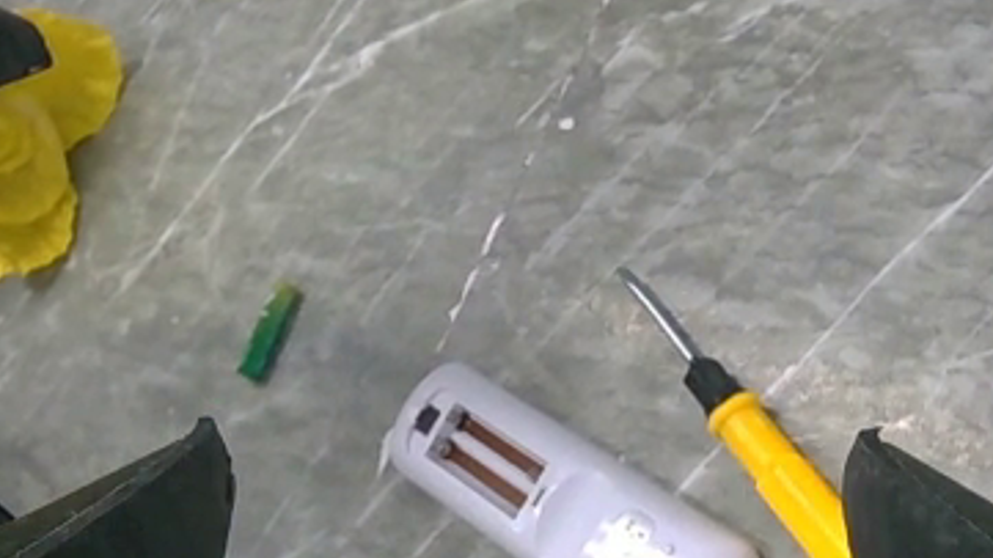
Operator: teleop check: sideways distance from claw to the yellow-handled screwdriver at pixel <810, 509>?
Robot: 7.3 centimeters to the right.
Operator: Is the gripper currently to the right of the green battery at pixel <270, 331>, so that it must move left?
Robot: Yep.
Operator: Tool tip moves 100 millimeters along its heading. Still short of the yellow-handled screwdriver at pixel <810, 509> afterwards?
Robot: Nope.
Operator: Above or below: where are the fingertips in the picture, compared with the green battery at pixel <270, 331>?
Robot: Below.
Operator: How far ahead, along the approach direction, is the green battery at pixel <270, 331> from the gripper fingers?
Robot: 20.8 centimeters.
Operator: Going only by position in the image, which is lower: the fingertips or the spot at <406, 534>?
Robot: The spot at <406, 534>.
